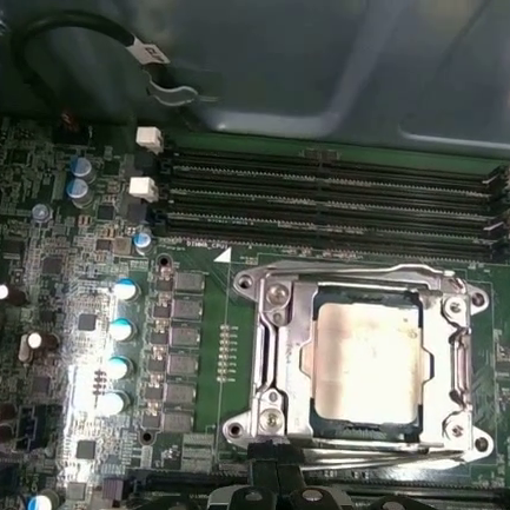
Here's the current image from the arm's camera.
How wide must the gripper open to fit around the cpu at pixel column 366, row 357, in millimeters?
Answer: 42 mm
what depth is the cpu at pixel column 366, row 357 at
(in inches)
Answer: 6.9 in
